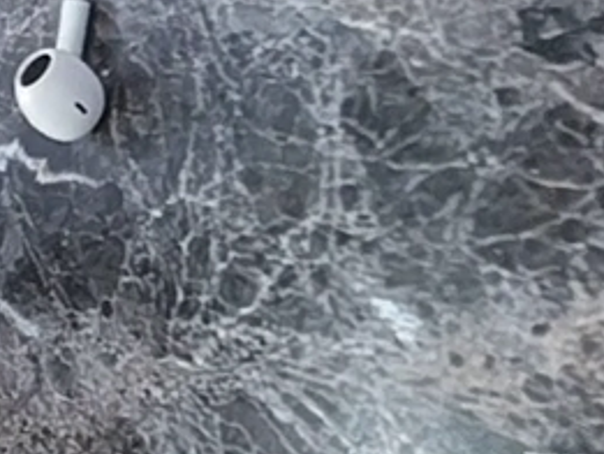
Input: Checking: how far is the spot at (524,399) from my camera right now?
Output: About 9.7 cm.
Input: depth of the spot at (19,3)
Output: About 17.4 cm.
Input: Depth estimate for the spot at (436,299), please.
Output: About 10.5 cm.
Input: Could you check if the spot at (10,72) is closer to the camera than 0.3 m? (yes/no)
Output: Yes.
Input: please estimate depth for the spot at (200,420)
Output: About 13.0 cm.
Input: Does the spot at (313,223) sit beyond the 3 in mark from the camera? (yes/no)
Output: Yes.
